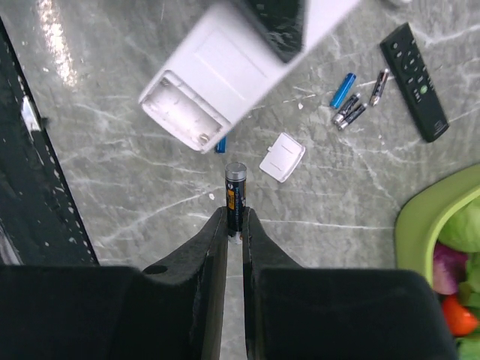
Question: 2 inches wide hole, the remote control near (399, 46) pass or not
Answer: Yes

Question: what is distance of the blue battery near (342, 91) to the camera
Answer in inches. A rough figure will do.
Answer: The blue battery near (342, 91) sits about 13 inches away.

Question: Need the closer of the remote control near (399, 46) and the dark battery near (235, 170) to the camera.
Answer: I'd say the dark battery.

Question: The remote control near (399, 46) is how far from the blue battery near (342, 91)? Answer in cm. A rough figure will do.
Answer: I get 9 centimeters.

